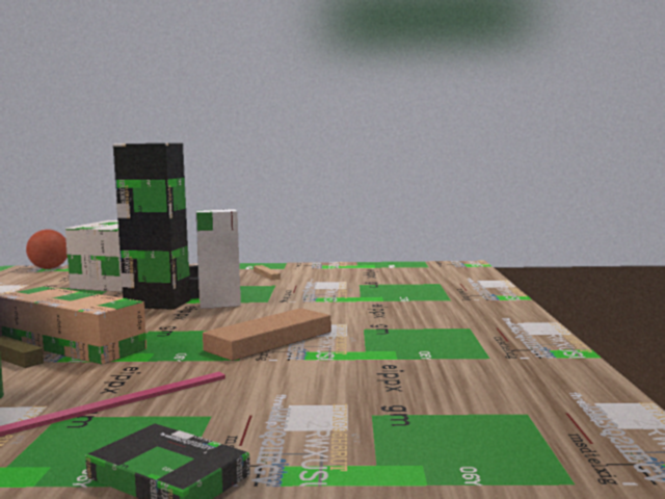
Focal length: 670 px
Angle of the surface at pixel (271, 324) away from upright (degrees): 89
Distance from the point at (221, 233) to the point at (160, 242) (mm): 68
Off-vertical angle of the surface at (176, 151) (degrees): 0
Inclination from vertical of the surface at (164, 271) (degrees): 0
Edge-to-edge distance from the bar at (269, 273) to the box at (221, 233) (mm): 130
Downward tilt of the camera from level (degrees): 9
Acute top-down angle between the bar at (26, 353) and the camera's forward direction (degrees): 53
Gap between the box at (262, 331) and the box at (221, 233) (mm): 111
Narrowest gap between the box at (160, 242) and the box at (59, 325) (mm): 100
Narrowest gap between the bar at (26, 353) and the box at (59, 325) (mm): 15
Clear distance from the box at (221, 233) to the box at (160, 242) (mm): 19
